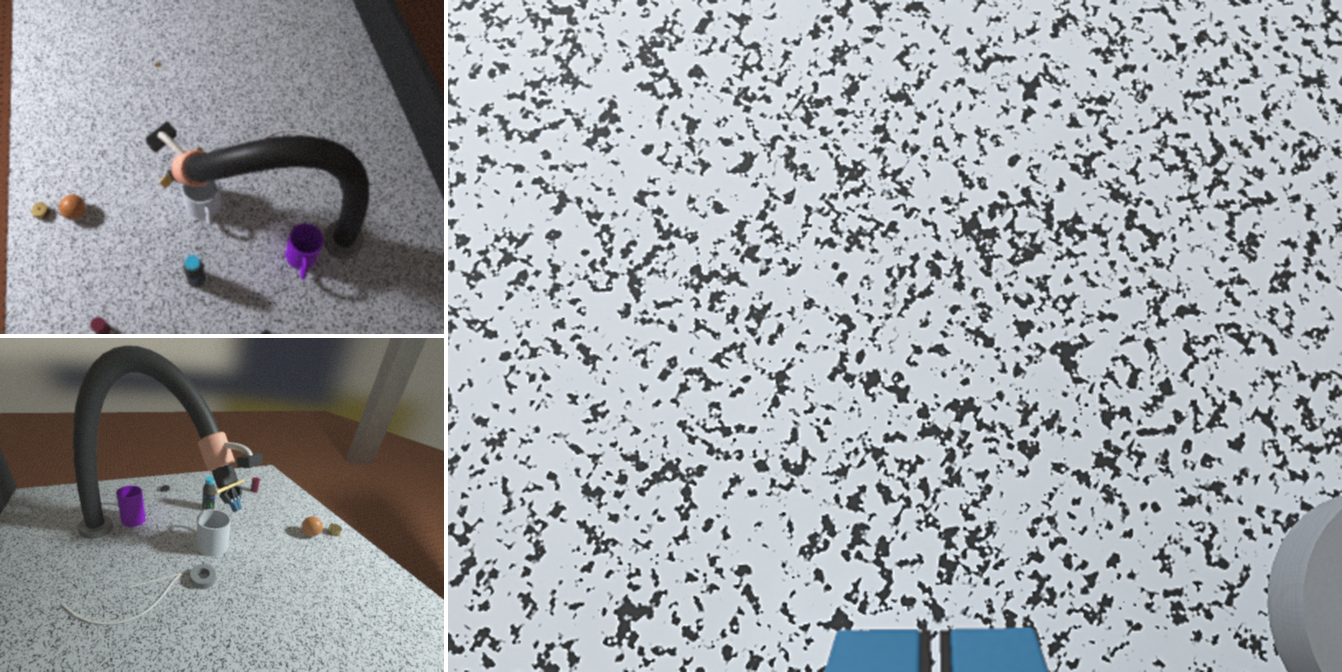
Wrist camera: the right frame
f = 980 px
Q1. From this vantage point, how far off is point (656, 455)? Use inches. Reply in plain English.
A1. About 9.6 inches from the camera.

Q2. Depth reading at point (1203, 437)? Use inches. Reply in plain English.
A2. I'd say 10.0 inches.

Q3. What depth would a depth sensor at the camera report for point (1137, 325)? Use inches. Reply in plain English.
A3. Approximately 10.2 inches.

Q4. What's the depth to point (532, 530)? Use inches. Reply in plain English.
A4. It's 9.3 inches away.

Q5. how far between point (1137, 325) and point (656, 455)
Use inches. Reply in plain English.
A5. 5.0 inches

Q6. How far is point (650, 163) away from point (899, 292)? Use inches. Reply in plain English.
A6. About 2.9 inches, straight-line.

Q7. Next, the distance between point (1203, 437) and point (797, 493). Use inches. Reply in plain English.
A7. My estimate is 4.1 inches.

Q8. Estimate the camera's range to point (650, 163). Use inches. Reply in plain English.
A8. The depth is 10.3 inches.

